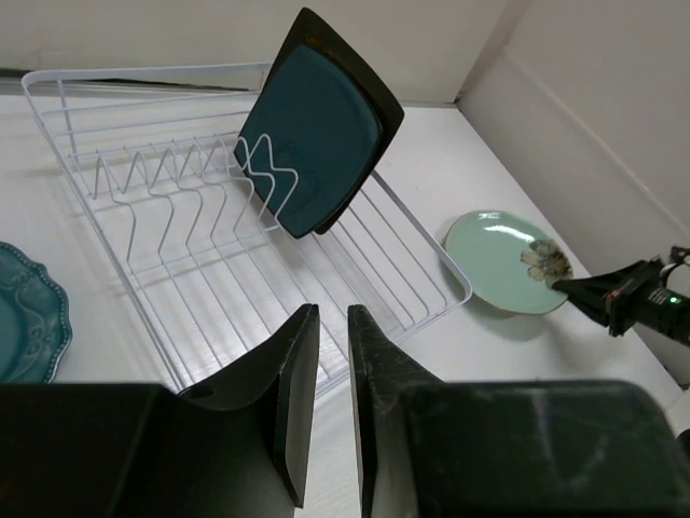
Q: If this image were projected onto a see-through screen, is the small scalloped teal plate seen at (x=22, y=325) on the right or left for viewers behind the screen?
A: right
Q: To make the centring error on the small scalloped teal plate seen at (x=22, y=325) worse, should the camera be rotated right or left?
A: right
Q: Hit the dish rack seen at (x=217, y=260) from its right side, as seen in the image: would it move toward the picture's middle?
A: no
Q: Is the pixel column number of the dish rack seen at (x=217, y=260) higher than that of the image's centre column?
A: no
